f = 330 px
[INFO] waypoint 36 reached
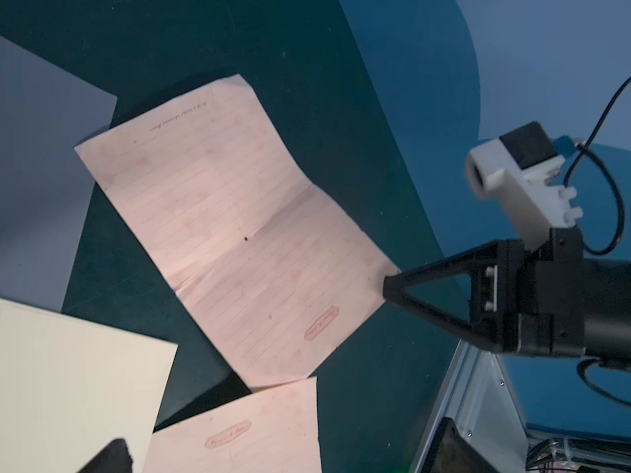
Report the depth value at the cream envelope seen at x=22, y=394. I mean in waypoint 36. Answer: 15.1 centimeters
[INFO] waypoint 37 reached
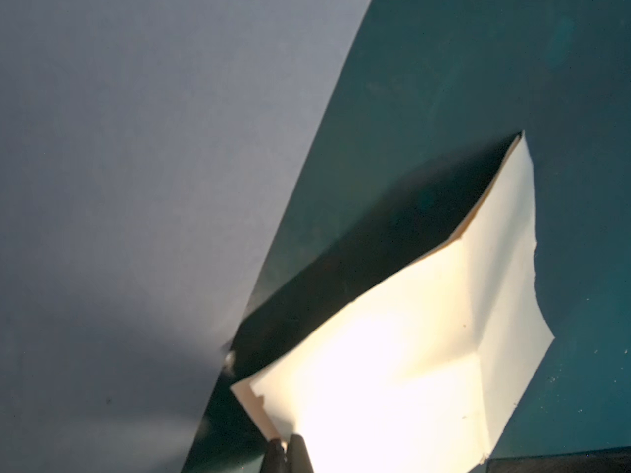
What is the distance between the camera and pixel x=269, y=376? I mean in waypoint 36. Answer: 24.2 centimeters
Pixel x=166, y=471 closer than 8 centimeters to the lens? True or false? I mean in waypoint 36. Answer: false
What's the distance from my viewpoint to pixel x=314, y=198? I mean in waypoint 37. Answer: 8.9 centimeters
